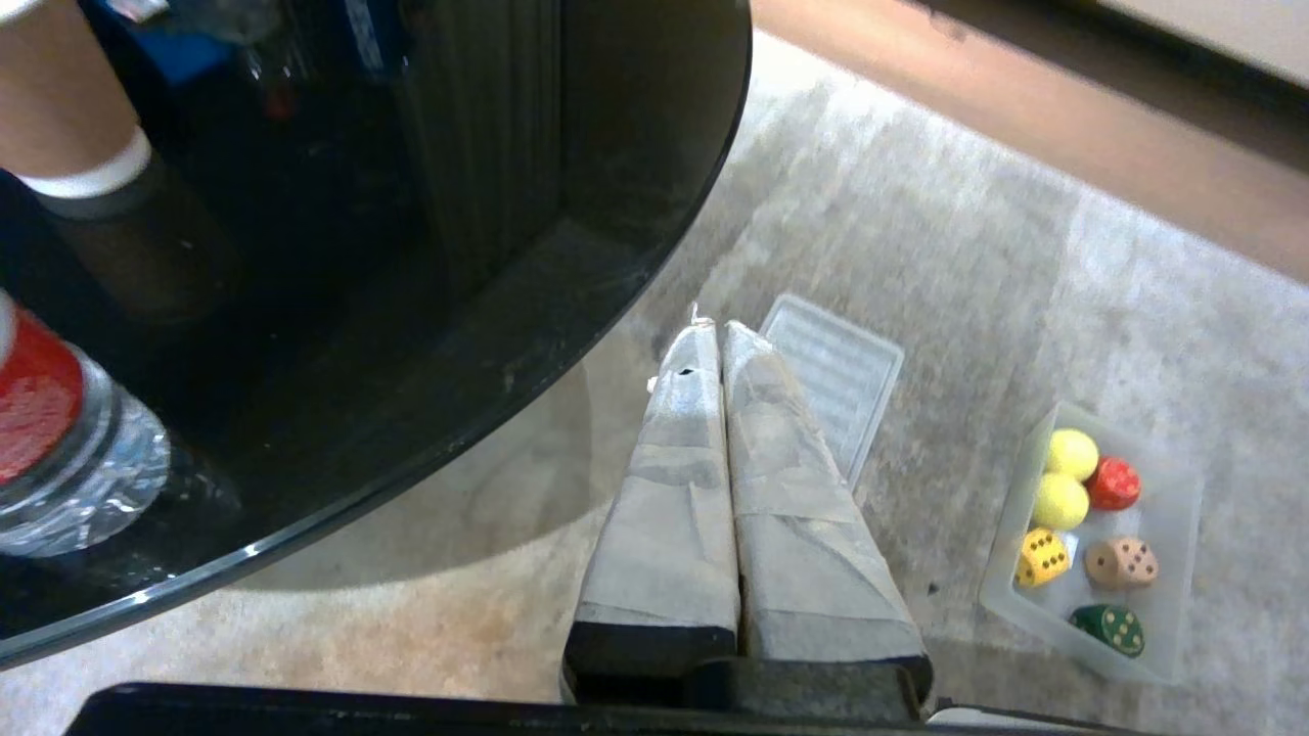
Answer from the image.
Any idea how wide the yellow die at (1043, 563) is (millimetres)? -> 54
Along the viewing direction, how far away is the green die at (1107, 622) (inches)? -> 27.1
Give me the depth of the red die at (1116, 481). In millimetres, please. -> 774
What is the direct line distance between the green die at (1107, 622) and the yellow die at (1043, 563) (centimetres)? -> 8.0
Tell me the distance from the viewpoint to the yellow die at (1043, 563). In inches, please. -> 28.2
